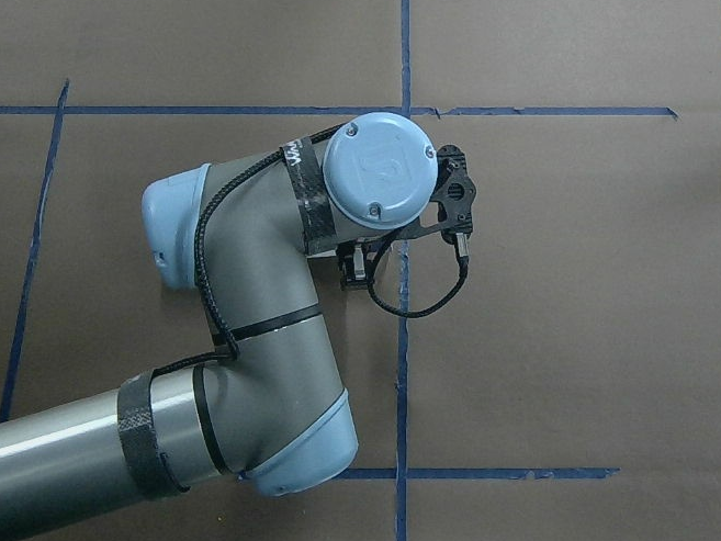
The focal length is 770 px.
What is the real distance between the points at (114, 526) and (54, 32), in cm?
57.2
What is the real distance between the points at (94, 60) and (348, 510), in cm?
59.3
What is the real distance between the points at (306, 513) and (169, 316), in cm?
24.5
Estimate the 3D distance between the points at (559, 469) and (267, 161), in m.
0.451
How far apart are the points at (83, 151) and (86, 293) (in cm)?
16.6
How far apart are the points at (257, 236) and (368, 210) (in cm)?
7.4
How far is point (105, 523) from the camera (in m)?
0.735
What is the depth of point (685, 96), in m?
0.906
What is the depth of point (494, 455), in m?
0.763
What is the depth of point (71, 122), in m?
0.887
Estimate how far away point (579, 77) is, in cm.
91.6
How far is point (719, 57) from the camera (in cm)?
92.9
